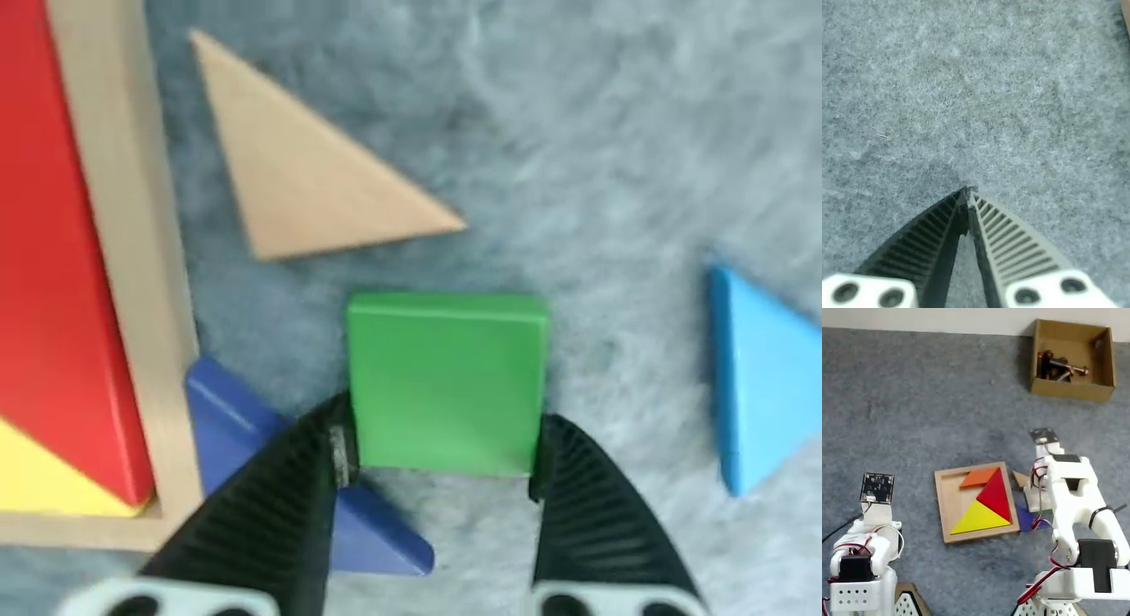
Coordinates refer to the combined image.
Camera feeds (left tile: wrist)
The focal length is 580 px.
**Question:** Let me know the depth of point (x=372, y=98).
**Answer:** From where the picture was taken, point (x=372, y=98) is about 92 mm away.

**Question:** distance from camera to point (x=570, y=137)?
**Answer:** From the lens, point (x=570, y=137) is about 94 mm away.

**Question:** At what distance from the camera does the tan triangle at (x=302, y=187) appear?
**Answer:** The z-distance from the camera to the tan triangle at (x=302, y=187) is 89 mm.

